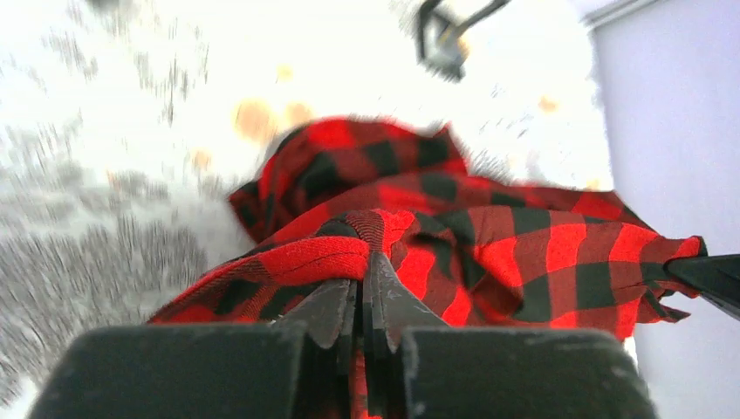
**Question:** Depth to the point at (x=210, y=31), please. Tell me briefly.
**Answer:** Depth: 0.275 m.

**Question:** Compared with the point at (x=260, y=103), is the point at (x=317, y=322) farther from the camera? Reply YES or NO.
**Answer:** NO

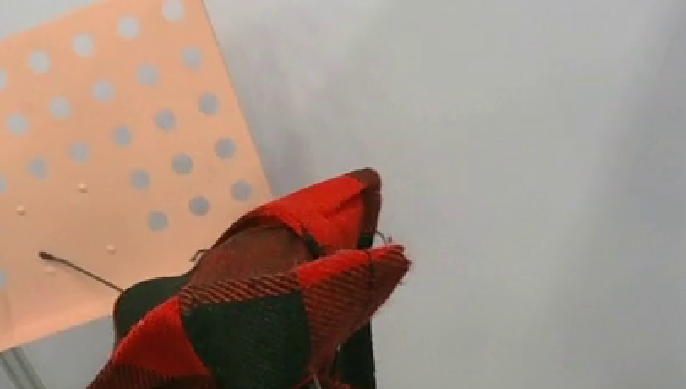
**Question:** Depth to the point at (x=190, y=224), please. Tell me briefly.
**Answer:** Depth: 0.686 m.

**Question:** Compared with the point at (x=529, y=173), is the point at (x=262, y=379) farther from the camera? Reply YES or NO.
**Answer:** NO

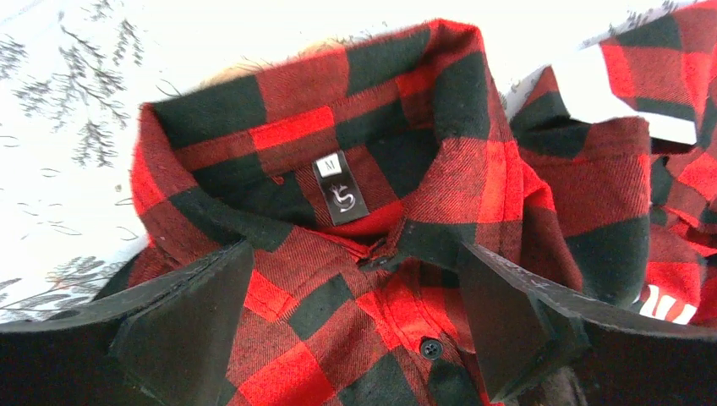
**Question:** Depth to the point at (x=469, y=276), please. Tell me briefly.
**Answer:** Depth: 0.136 m.

**Question:** Compared with the point at (x=210, y=192), is the point at (x=383, y=310) farther from the camera? Reply YES or NO.
**Answer:** YES

